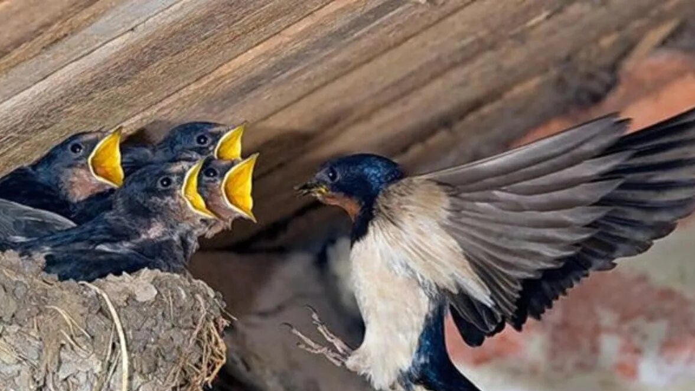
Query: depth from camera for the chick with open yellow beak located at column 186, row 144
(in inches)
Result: 34 inches, roughly.
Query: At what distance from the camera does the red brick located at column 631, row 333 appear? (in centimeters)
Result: The depth is 112 centimeters.
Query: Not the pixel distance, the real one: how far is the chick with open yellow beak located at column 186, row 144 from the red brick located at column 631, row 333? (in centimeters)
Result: My estimate is 33 centimeters.
